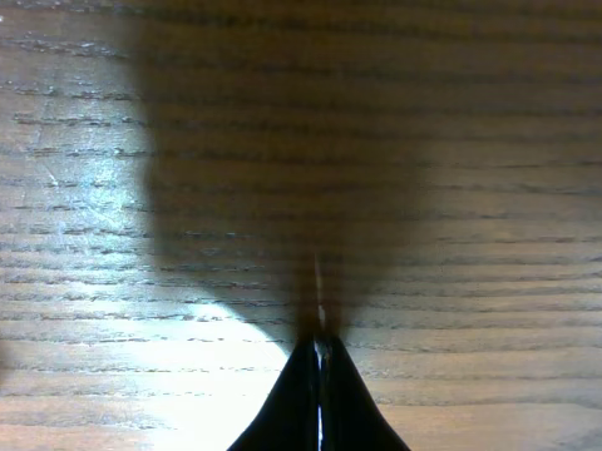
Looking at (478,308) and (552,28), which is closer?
(552,28)

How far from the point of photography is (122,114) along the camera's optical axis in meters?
0.066

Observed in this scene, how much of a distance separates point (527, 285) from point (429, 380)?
1.35 inches

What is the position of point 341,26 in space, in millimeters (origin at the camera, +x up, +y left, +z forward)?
(31, -6, 62)

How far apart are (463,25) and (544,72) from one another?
0.017m

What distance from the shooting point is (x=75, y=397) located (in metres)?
0.097

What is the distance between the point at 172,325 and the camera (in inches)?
3.47

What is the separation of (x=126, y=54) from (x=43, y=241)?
0.038m

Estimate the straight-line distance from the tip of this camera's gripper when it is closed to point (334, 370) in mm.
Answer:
20

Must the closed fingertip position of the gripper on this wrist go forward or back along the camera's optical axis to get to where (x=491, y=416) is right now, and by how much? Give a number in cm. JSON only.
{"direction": "forward", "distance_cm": 1.8}

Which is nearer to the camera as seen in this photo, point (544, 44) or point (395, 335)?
point (544, 44)

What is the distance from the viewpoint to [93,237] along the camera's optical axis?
7.7 centimetres

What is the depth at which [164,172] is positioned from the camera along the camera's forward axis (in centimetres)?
7.2

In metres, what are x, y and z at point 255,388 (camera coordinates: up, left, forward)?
(-0.040, 0.011, 0.100)

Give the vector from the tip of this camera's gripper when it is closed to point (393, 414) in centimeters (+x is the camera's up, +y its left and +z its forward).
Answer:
(-1.6, -2.3, 1.4)

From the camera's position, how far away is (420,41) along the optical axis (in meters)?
0.064

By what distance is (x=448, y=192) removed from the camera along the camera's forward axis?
0.254 ft

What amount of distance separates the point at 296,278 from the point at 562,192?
0.184 ft

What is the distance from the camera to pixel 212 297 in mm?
85

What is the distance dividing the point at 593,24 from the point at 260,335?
85mm

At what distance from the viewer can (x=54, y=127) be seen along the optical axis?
0.066 metres

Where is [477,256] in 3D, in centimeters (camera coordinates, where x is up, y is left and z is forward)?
(-0.6, -3.7, 8.5)

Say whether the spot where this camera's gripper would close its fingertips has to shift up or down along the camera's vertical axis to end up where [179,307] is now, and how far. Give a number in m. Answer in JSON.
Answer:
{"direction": "up", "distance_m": 0.017}

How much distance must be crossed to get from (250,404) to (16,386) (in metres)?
0.054
